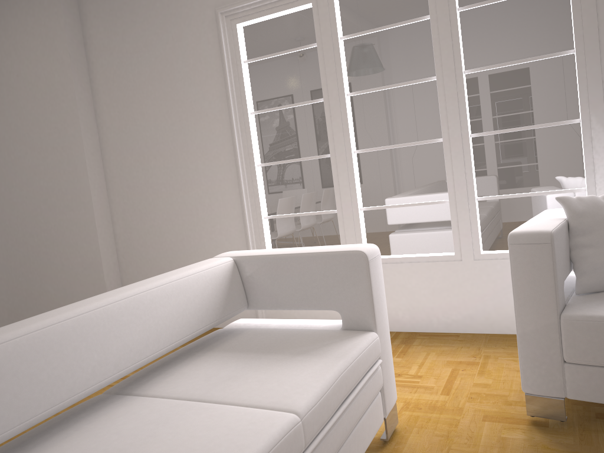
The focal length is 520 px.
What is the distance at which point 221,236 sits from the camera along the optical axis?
426 centimetres

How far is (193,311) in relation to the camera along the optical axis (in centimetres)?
209

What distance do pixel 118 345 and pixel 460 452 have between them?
1406 millimetres

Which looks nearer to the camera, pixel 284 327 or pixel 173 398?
pixel 173 398

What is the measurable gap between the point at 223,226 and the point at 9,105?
246 cm

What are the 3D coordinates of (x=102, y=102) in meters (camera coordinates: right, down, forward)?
(-1.77, -1.00, 4.63)

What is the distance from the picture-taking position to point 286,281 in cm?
233

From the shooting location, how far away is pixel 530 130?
3218 mm

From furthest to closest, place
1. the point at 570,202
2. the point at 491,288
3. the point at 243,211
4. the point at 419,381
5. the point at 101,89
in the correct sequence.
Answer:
1. the point at 101,89
2. the point at 243,211
3. the point at 491,288
4. the point at 419,381
5. the point at 570,202

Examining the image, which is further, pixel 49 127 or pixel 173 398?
pixel 49 127

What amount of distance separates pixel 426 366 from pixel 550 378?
91 cm

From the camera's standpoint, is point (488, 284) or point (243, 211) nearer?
point (488, 284)

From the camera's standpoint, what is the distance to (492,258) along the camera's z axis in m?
3.37

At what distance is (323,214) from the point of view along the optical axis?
3895mm

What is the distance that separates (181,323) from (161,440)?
64cm

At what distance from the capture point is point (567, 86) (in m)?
3.10

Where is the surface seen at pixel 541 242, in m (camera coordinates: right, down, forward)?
(0.98, 0.11, 2.14)

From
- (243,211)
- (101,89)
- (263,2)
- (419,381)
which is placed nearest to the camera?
(419,381)

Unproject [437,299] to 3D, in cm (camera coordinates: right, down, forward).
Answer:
(92, 57, 355)

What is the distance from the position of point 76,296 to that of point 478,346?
3549mm

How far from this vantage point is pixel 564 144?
3149mm

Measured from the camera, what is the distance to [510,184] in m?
3.31

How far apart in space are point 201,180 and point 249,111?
0.71 m
